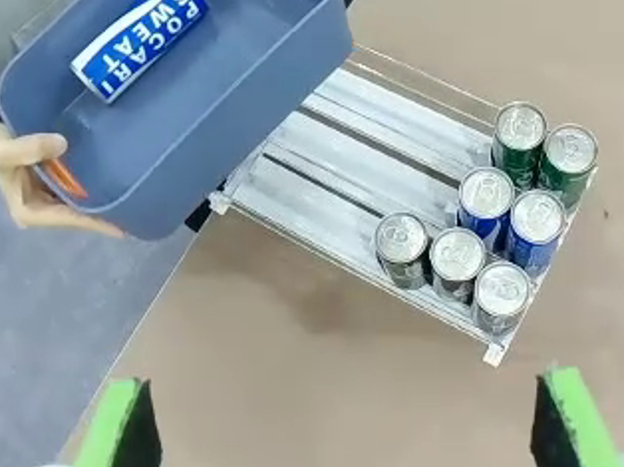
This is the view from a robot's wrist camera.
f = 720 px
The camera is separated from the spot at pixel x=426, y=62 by 85.6 centimetres.
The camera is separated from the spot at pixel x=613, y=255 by 74.5 centimetres.
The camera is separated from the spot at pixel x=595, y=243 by 75.2 centimetres.
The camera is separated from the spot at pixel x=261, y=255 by 82.2 centimetres.
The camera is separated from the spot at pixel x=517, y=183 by 72.9 centimetres.
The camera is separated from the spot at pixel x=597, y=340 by 72.1 centimetres.
